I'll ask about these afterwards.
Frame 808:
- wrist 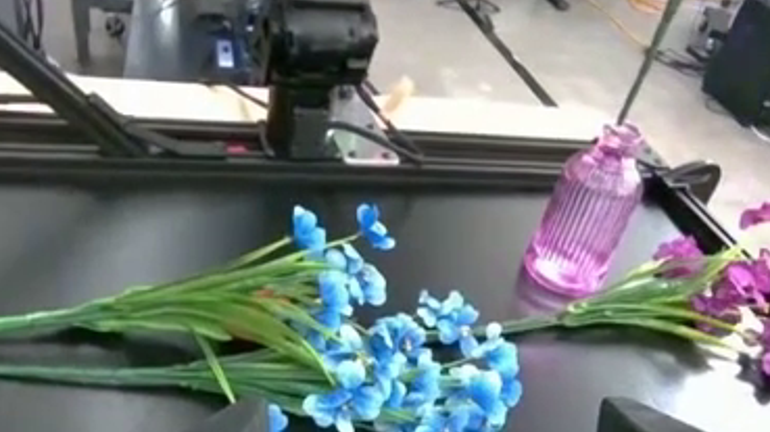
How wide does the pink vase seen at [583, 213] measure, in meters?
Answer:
about 0.057 m
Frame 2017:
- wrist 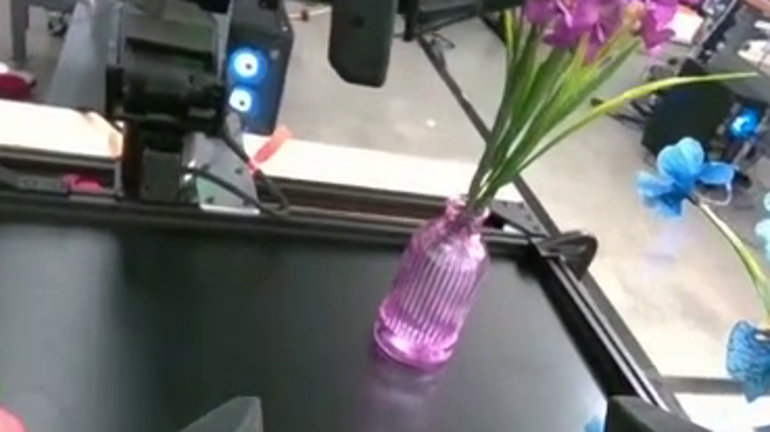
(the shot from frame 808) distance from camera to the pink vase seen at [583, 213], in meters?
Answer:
about 0.486 m
